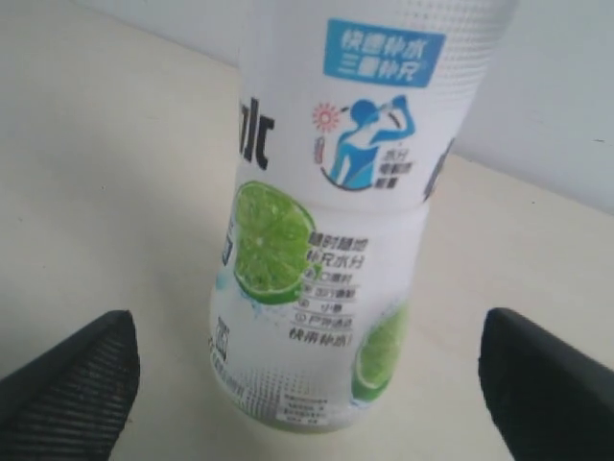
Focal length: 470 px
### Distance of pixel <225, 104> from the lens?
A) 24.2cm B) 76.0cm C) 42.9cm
C

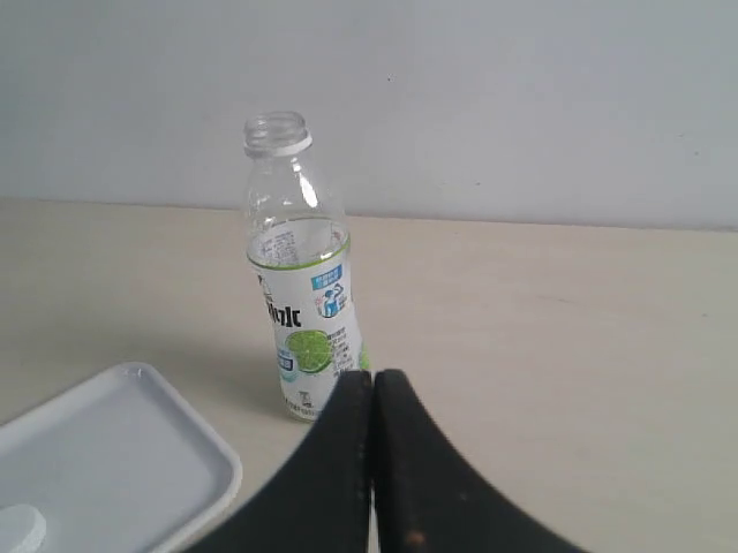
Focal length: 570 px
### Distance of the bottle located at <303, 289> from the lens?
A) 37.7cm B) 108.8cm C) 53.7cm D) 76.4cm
A

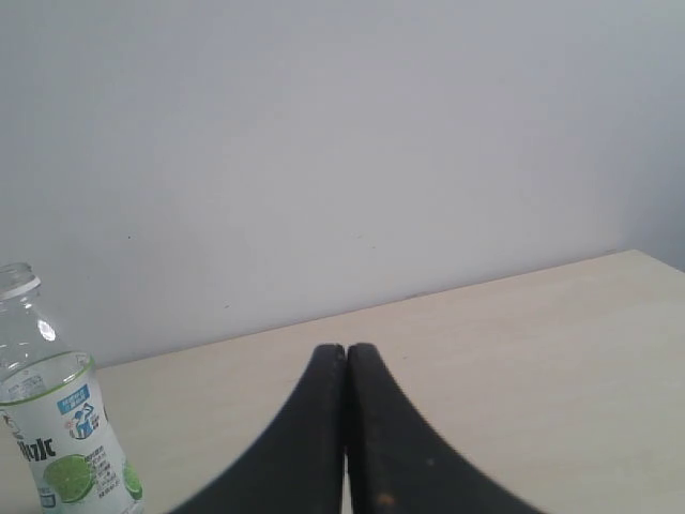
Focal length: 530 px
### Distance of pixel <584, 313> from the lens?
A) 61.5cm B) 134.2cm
A

